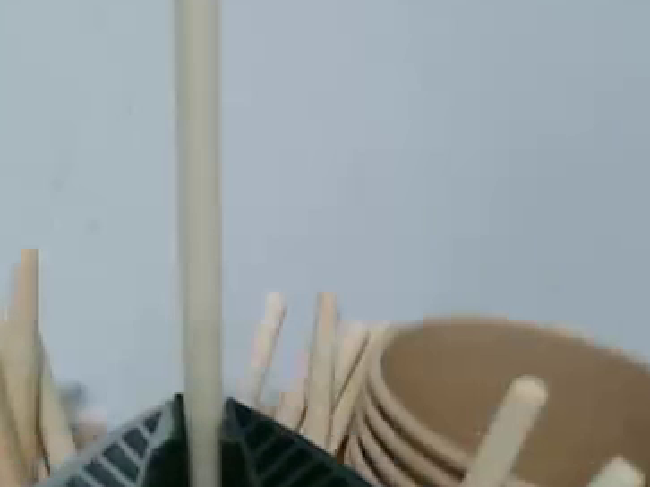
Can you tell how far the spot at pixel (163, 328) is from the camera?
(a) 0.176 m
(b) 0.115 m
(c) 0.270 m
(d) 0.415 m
d
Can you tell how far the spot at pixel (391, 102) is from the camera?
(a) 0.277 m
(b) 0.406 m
b
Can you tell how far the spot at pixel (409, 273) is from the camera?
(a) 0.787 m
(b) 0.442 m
b
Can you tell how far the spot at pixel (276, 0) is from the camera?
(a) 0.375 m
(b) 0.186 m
a
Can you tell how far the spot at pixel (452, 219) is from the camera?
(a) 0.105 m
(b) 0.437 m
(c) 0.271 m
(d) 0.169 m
b
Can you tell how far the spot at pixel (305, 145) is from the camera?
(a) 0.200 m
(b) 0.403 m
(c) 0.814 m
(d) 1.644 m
b
